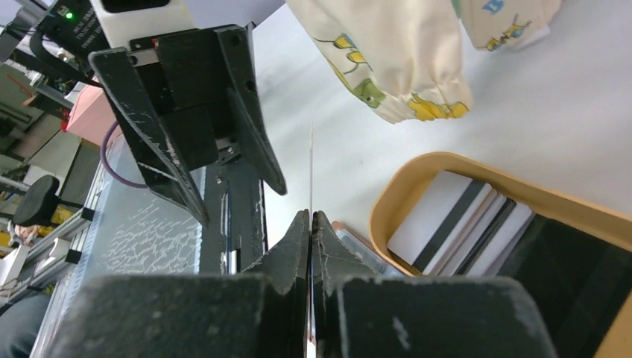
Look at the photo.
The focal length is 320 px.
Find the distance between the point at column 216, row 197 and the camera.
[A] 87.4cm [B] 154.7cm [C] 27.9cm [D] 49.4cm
D
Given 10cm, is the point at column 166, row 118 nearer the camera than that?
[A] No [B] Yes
A
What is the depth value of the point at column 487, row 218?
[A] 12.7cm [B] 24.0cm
B
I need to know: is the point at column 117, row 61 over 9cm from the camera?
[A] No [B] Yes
B
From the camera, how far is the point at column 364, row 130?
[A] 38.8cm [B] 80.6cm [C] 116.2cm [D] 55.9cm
A
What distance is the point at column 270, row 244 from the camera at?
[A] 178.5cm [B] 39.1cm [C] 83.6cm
B
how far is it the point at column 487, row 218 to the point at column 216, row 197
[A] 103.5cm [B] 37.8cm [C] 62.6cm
B
